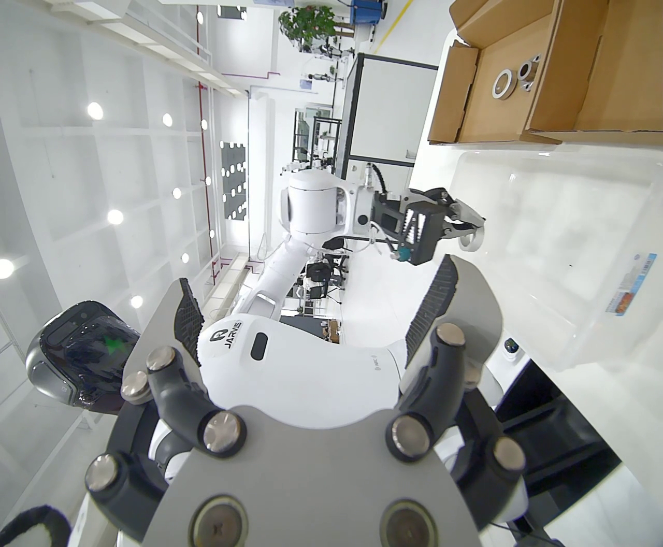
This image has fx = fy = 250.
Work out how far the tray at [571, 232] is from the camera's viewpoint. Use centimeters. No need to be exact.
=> 30 centimeters
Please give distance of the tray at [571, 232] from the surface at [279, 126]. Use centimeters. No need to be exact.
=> 665 centimeters
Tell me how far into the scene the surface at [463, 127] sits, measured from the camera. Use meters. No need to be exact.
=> 0.56 meters
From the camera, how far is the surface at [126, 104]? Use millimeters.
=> 3850 millimeters
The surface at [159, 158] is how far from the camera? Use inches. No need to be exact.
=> 185 inches
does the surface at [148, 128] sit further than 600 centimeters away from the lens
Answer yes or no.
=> no
